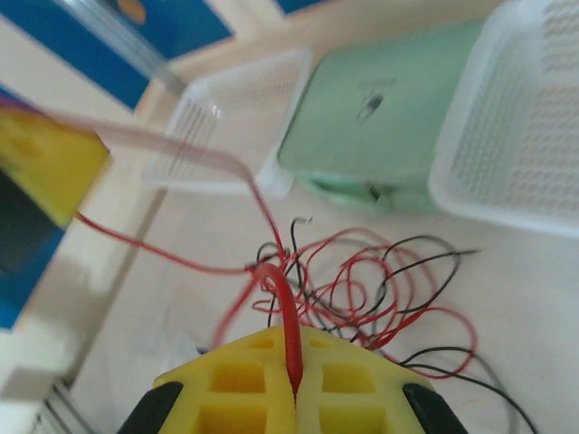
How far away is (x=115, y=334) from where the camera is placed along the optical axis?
70.5cm

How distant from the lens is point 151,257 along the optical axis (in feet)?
2.467

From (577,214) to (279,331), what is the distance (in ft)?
1.245

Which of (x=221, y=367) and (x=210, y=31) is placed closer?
(x=221, y=367)

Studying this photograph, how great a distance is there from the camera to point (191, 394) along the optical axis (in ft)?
0.199

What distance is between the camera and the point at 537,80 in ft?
1.347

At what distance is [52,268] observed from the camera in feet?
2.396

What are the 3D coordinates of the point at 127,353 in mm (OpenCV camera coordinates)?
(-299, 254, 658)

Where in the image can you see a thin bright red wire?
(288, 312)

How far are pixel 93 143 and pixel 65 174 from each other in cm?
1.9

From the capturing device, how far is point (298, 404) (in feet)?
0.193

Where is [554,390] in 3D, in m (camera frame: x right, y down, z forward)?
(0.227, 0.148, 0.301)

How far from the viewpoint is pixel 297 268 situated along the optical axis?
514mm

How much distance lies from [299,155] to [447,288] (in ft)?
0.809

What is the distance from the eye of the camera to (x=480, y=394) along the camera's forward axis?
0.328 meters

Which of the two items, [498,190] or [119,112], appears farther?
[119,112]

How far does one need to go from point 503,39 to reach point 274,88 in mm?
393

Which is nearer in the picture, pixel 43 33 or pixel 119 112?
pixel 43 33
